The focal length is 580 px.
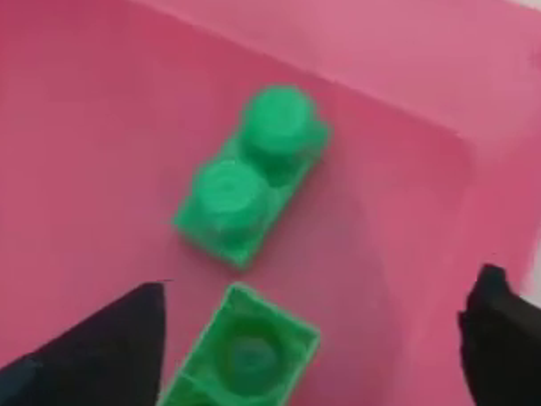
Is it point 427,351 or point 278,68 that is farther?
point 278,68

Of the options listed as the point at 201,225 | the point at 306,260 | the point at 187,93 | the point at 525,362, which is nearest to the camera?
the point at 525,362

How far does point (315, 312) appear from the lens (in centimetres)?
21.4

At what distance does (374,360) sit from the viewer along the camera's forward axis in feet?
0.69

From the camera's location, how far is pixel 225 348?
6.90 inches

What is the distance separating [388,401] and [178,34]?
0.17 m

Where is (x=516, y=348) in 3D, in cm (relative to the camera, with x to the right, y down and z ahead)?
(3.6, 2.1, 8.5)

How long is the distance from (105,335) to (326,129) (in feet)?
0.50

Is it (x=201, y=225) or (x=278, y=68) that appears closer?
(x=201, y=225)

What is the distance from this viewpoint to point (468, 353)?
0.10m

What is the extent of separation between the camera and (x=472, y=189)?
0.23 meters

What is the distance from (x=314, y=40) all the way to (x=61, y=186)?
118mm

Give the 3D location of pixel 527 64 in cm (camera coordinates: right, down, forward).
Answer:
(8.6, -4.6, 19.6)

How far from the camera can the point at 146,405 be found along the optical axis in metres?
0.09

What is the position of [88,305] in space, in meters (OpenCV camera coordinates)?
(-0.069, 0.038, 0.213)

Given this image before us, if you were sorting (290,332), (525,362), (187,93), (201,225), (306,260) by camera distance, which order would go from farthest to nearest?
(187,93) > (306,260) > (201,225) > (290,332) > (525,362)

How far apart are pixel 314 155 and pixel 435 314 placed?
0.07 m

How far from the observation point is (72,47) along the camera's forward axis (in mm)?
250

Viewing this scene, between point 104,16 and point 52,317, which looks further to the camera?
point 104,16

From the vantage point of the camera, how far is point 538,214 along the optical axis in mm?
159

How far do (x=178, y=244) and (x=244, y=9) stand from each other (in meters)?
0.10

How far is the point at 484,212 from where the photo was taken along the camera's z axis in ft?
0.70

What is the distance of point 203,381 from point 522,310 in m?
0.10
